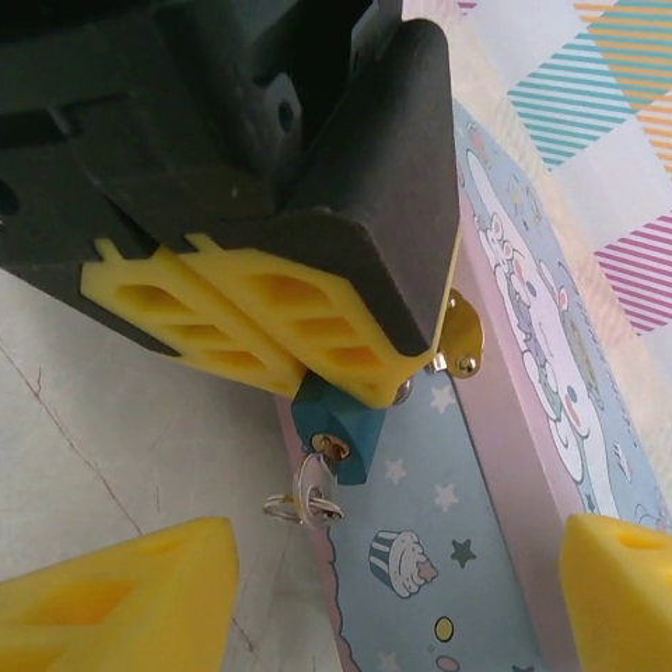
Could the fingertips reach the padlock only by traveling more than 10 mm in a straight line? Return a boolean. True
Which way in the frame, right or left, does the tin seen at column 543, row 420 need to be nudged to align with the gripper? Left
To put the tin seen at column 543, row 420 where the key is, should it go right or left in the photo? Left
